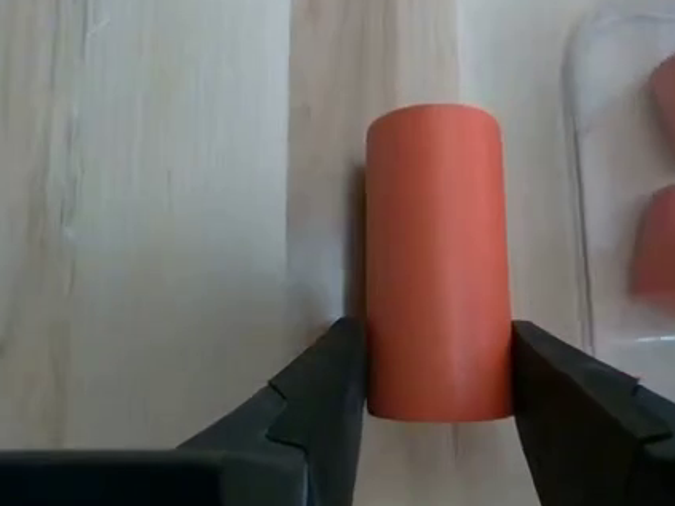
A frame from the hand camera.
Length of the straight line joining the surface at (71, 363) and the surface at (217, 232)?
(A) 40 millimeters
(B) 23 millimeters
A
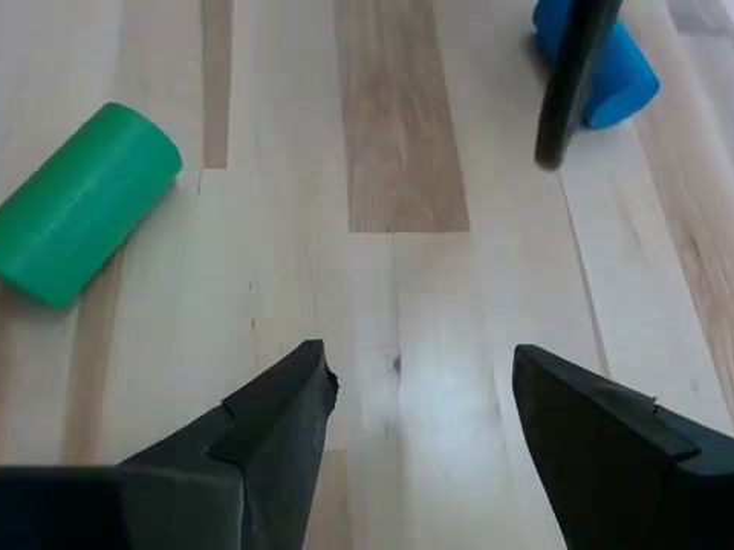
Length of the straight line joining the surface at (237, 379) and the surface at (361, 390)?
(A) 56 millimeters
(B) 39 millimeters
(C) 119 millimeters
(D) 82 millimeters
B
